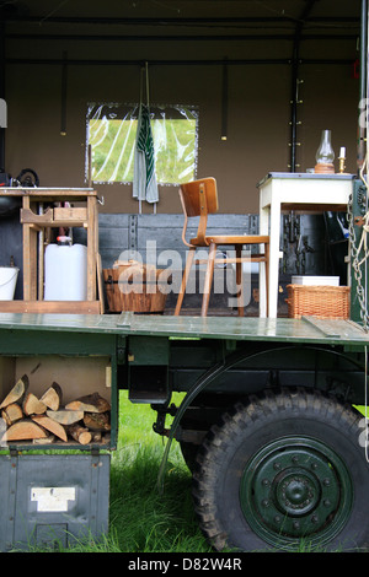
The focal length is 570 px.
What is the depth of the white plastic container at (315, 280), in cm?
380.5
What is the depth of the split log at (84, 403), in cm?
241.6
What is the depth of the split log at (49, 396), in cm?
235.2
